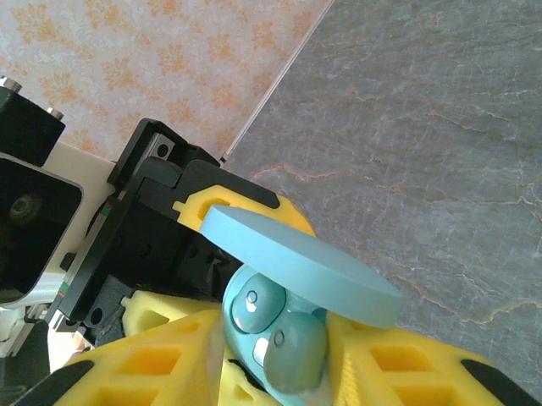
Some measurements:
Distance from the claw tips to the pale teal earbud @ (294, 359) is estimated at 0.013 m.
